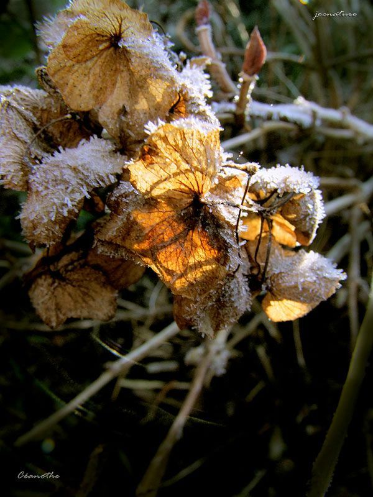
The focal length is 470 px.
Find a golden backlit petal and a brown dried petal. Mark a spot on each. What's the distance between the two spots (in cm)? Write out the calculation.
Golden backlit petal: at (169, 243), depth ≈ 6.5 cm
Brown dried petal: at (295, 281), depth ≈ 7.6 cm
Difference in the image plane ≈ 2.1 cm
Depth difference = 7.6 - 6.5 = 1.1 cm
Distance = √(difference in the image plane² + depth difference²) = √(2.1² + 1.1²) = 2.4 cm
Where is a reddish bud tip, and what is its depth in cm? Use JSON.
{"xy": [254, 53], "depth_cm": 8.3}
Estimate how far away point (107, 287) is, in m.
0.08
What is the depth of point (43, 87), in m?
0.08
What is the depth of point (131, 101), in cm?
7.0
